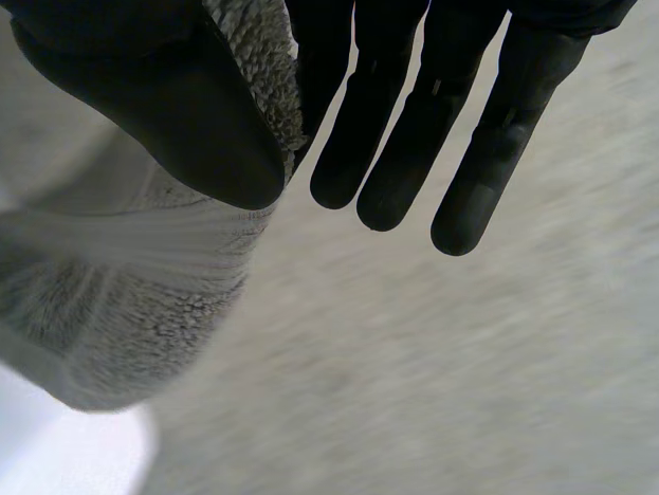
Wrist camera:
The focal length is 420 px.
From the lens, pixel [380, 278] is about 60.4 cm away.
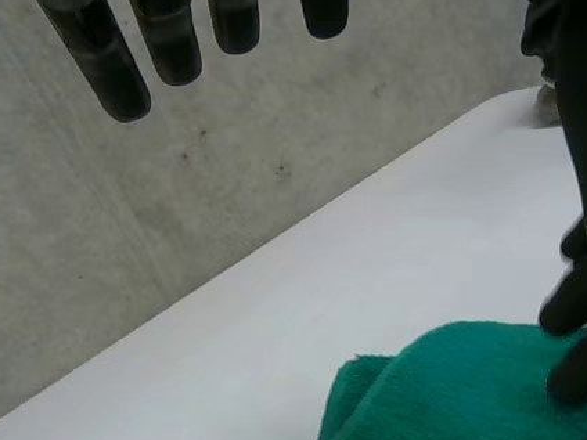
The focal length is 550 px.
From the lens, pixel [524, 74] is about 99.1 cm away.
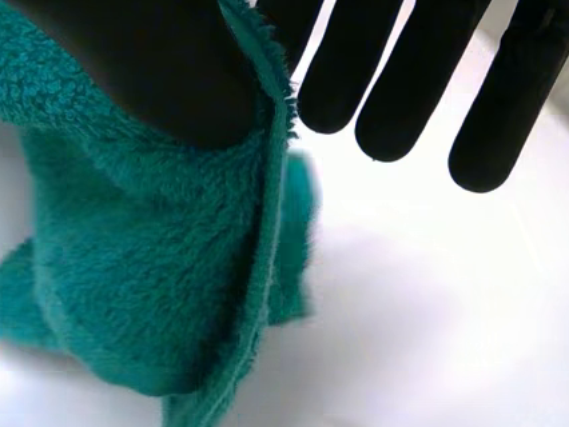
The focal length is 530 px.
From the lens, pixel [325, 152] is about 37.4 cm away.
